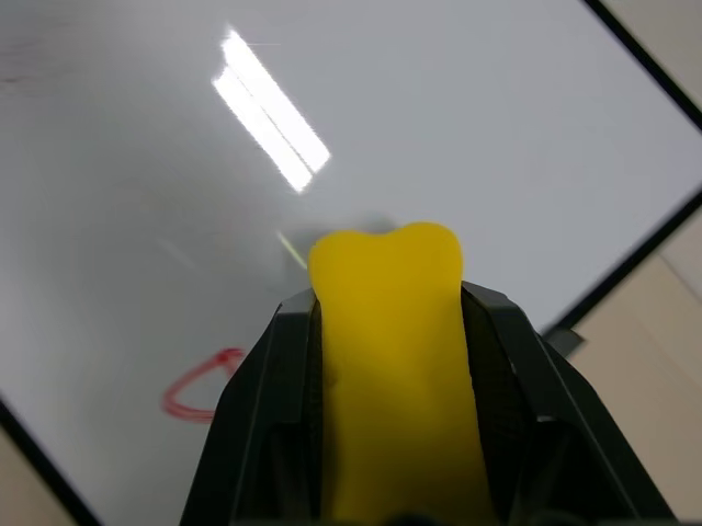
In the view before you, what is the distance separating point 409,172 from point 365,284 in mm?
46

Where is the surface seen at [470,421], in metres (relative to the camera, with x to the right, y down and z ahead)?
(0.022, 0.028, 0.076)

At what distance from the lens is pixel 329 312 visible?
87mm

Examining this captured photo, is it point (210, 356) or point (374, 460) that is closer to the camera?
point (374, 460)

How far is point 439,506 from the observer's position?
0.07m

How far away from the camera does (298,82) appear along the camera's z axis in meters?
0.12

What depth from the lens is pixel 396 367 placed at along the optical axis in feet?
0.27

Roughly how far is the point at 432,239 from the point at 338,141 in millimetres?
44

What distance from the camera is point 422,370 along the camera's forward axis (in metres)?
0.08

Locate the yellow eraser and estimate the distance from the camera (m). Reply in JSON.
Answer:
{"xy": [389, 363], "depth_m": 0.082}

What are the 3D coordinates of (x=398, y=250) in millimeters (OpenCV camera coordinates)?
(11, -3, 93)

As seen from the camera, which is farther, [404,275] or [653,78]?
[653,78]

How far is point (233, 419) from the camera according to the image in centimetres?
6.2

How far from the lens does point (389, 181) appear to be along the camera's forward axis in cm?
12.2

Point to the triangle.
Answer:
[203,384]

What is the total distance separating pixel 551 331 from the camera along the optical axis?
11.8 cm

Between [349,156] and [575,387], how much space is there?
0.268ft

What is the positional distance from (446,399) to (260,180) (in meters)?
0.07
